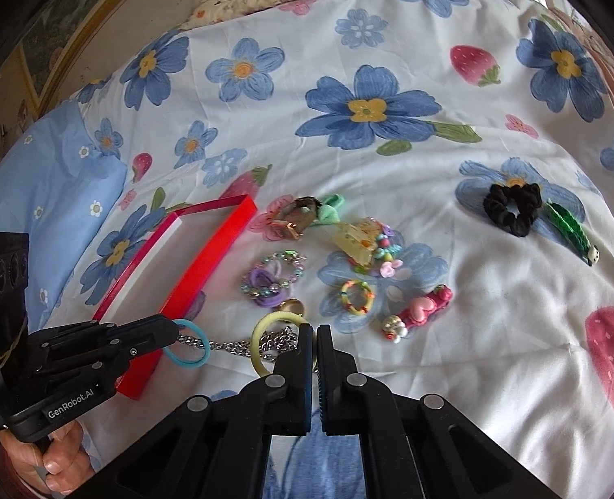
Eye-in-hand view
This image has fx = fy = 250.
30 cm: is the pink heart clip at (422, 311) farther than that from the camera? Yes or no?
no
Tell me the distance from the viewpoint to the spot at (227, 271). In centimetres, please. Tell me briefly.
Looks like 27.2 cm.
Verify: the black scrunchie at (511, 209) has smaller depth from the camera than the flowered bedsheet at (469, 354). Yes or no?
no
whats closer to the camera the spot at (111, 164) or the spot at (394, 144)
Tell me briefly.
The spot at (394, 144), I think.
